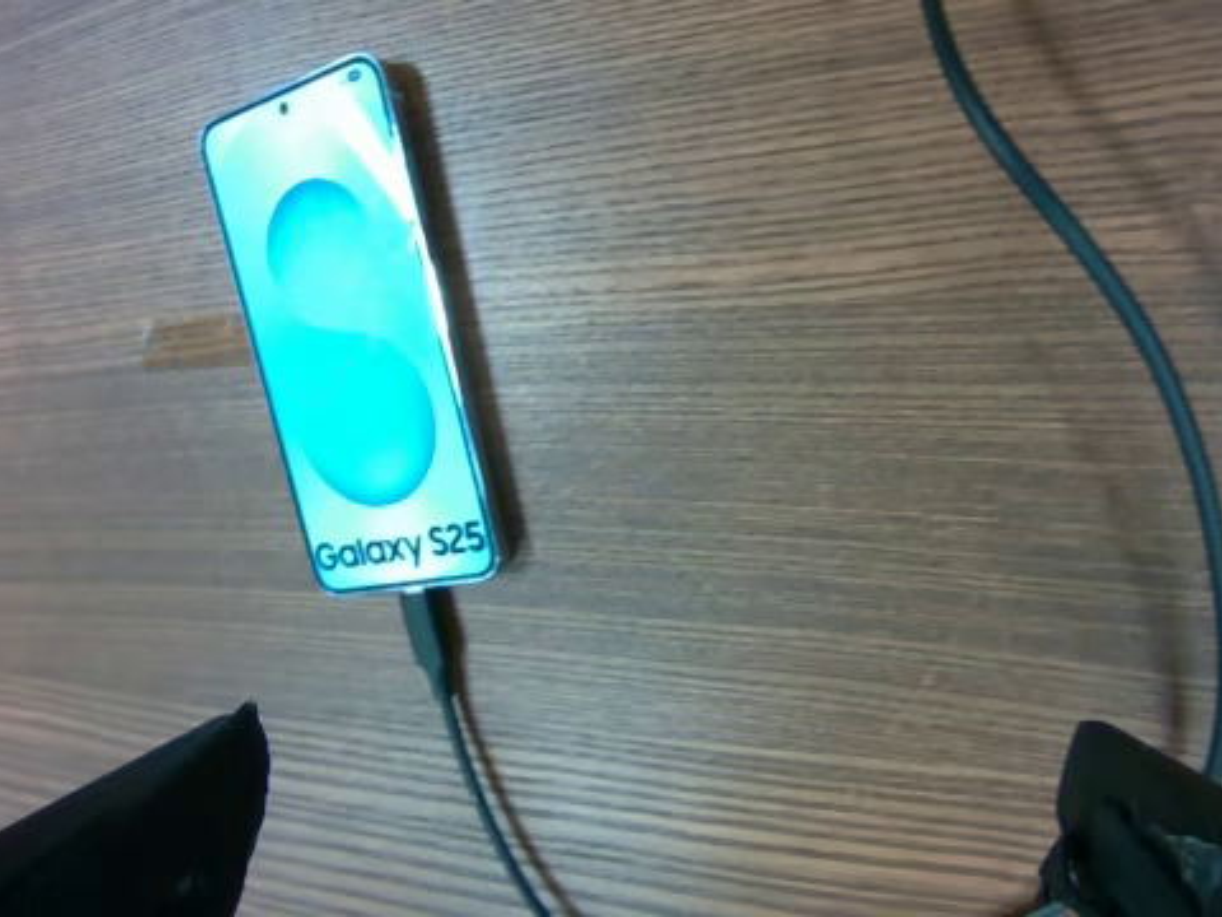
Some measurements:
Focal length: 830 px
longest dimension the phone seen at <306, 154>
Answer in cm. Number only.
14.5
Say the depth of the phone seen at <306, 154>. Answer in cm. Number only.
22.9
